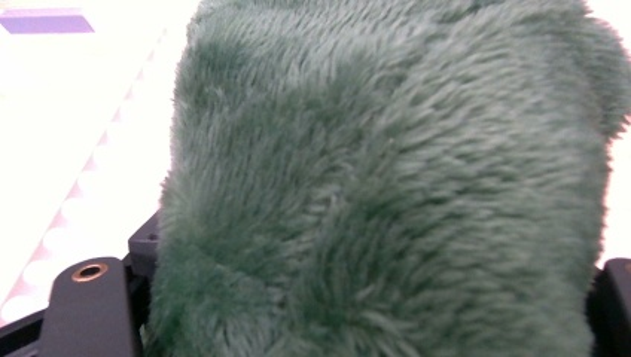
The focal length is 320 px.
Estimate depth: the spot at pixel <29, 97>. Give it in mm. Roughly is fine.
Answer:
Roughly 295 mm.
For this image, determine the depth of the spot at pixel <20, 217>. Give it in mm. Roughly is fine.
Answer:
Roughly 241 mm.
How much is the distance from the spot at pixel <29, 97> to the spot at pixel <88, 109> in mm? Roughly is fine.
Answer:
Roughly 63 mm.
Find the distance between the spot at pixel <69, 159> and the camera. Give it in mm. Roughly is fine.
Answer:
Roughly 261 mm.
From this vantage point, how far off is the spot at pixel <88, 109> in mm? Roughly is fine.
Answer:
Roughly 286 mm.
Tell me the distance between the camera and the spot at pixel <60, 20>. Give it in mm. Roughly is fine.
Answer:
Roughly 216 mm.
